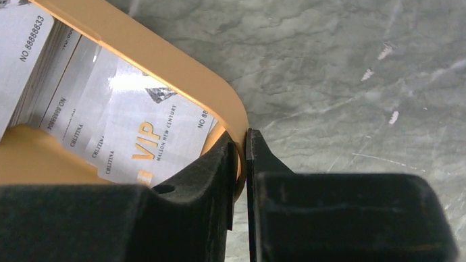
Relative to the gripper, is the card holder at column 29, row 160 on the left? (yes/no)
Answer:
Yes
